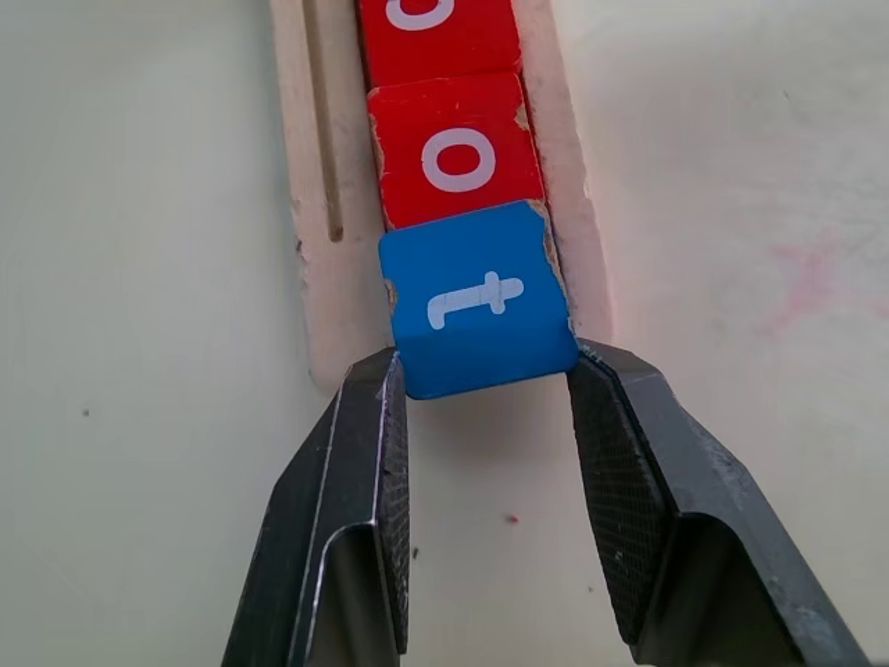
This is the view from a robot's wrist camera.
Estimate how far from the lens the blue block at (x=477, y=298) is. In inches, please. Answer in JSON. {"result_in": 3.7}
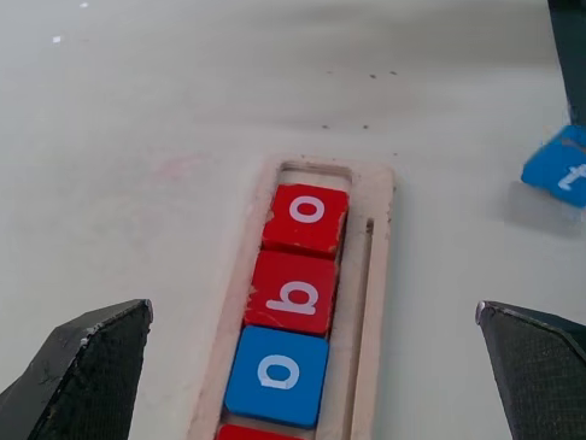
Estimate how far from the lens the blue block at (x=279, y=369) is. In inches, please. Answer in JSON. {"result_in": 6.4}
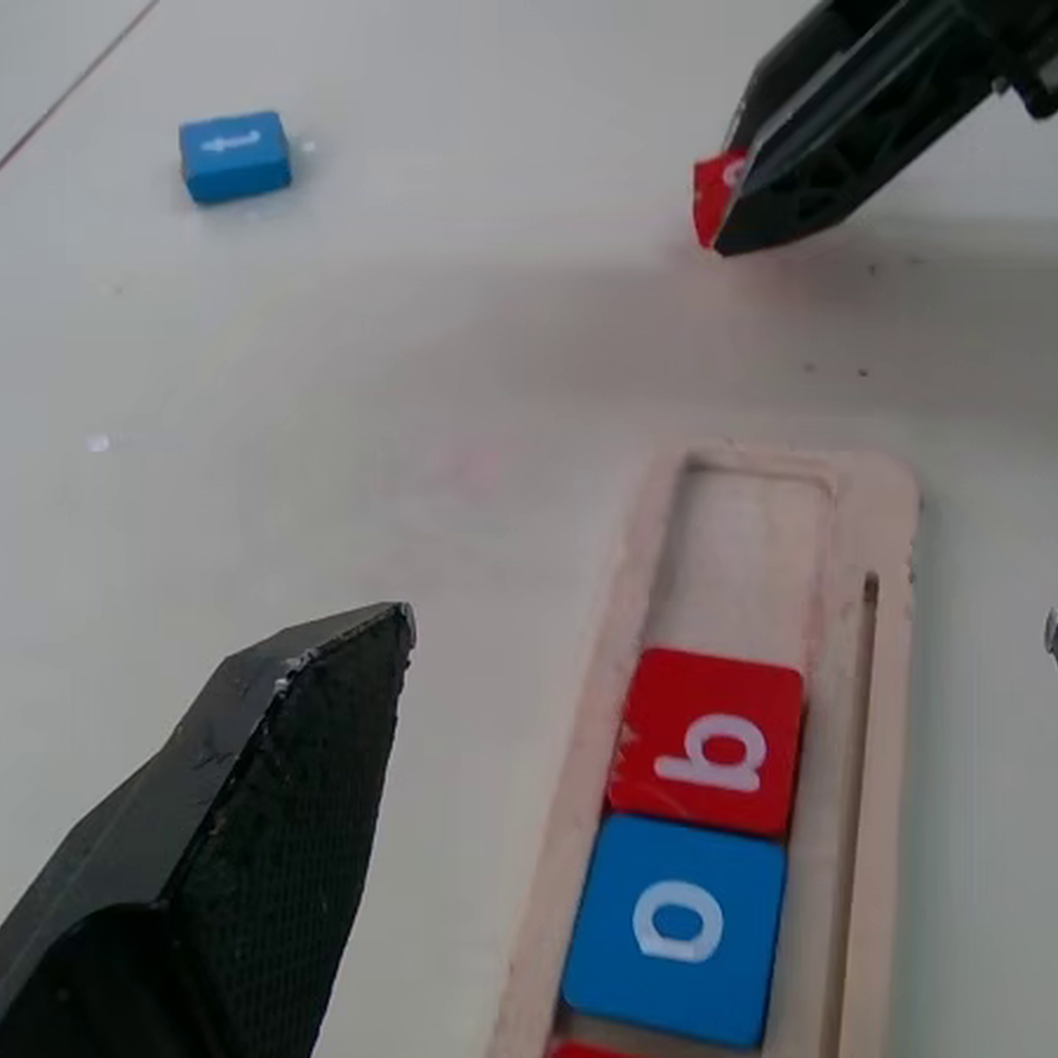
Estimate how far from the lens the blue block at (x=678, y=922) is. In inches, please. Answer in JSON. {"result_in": 5.8}
